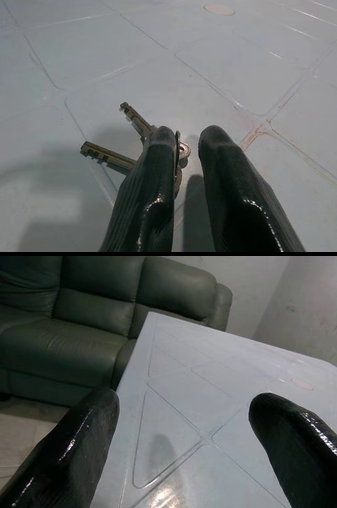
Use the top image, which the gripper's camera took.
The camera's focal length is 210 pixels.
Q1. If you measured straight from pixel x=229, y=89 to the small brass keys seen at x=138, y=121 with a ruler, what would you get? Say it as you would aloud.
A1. nine centimetres

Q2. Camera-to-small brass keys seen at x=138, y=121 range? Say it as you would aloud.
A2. fourteen centimetres

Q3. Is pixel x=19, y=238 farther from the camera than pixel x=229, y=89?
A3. no

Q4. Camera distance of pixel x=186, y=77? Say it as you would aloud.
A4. nineteen centimetres

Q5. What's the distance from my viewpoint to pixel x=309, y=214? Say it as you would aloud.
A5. eleven centimetres

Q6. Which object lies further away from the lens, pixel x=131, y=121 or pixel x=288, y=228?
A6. pixel x=131, y=121

